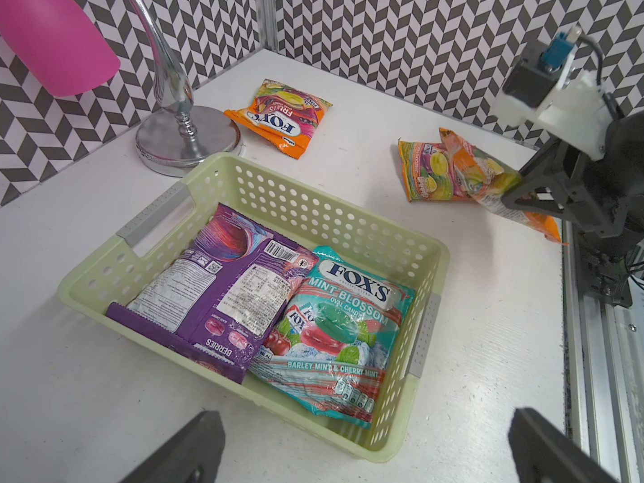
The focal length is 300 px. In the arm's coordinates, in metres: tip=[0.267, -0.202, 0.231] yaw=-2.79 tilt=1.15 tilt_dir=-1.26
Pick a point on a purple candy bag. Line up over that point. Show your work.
Purple candy bag: pixel (210, 307)
Where the gripper would land: (323, 468)
Offset right in the image ≈ -0.117 m
Offset up in the image ≈ 0.116 m
Image right, in the arm's axes = (cos(yaw), sin(yaw)) = (cos(-2.79), sin(-2.79)) = (-0.939, -0.344)
Image up, in the arm's axes = (-sin(yaw), cos(yaw)) = (0.344, -0.939)
Move = offset right × image right + offset up × image up = -0.117 × (-0.939, -0.344) + 0.116 × (0.344, -0.939) = (0.150, -0.069) m
Goal = tip + move = (0.267, -0.202) + (0.150, -0.069) = (0.417, -0.271) m
Distance to move = √(0.150² + (-0.069)²) = 0.165 m
Lined up to begin with (within 0.02 m)? 0.165 ≥ 0.02, so no
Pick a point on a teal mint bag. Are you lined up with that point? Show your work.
Teal mint bag: pixel (322, 358)
Where the gripper would land: (323, 468)
Offset right in the image ≈ -0.006 m
Offset up in the image ≈ 0.083 m
Image right, in the arm's axes = (cos(yaw), sin(yaw)) = (cos(-2.79), sin(-2.79)) = (-0.939, -0.344)
Image up, in the arm's axes = (-sin(yaw), cos(yaw)) = (0.344, -0.939)
Move = offset right × image right + offset up × image up = -0.006 × (-0.939, -0.344) + 0.083 × (0.344, -0.939) = (0.034, -0.076) m
Goal = tip + move = (0.267, -0.202) + (0.034, -0.076) = (0.301, -0.278) m
Distance to move = √(0.034² + (-0.076)²) = 0.083 m
Lined up (within 0.02 m)? 0.083 ≥ 0.02, so no
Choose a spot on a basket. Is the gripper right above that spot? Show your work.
Basket: pixel (291, 208)
Where the gripper would land: (323, 468)
Offset right in the image ≈ -0.053 m
Offset up in the image ≈ 0.251 m
Image right, in the arm's axes = (cos(yaw), sin(yaw)) = (cos(-2.79), sin(-2.79)) = (-0.939, -0.344)
Image up, in the arm's axes = (-sin(yaw), cos(yaw)) = (0.344, -0.939)
Move = offset right × image right + offset up × image up = -0.053 × (-0.939, -0.344) + 0.251 × (0.344, -0.939) = (0.136, -0.217) m
Goal = tip + move = (0.267, -0.202) + (0.136, -0.217) = (0.403, -0.419) m
Distance to move = √(0.136² + (-0.217)²) = 0.256 m
Lined up (within 0.02 m)? 0.256 ≥ 0.02, so no
